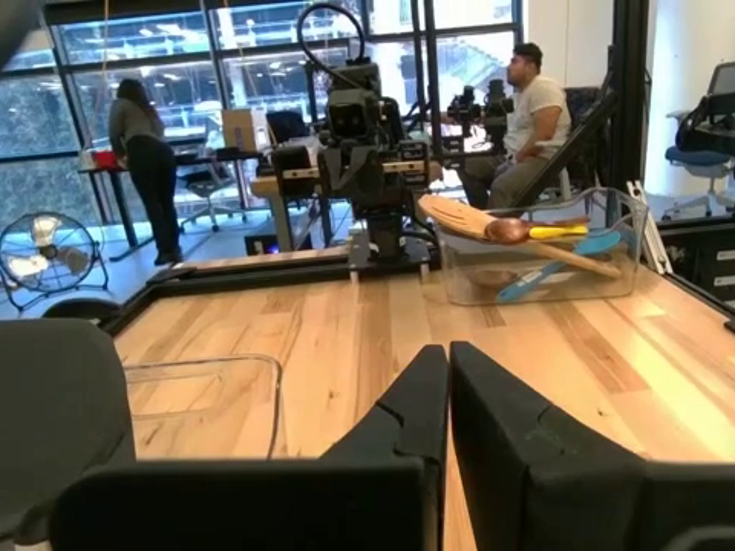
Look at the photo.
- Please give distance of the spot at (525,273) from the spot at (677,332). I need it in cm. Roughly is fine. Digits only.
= 19
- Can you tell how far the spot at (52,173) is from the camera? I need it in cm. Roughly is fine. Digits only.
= 460
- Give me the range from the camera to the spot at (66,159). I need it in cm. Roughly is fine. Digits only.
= 457
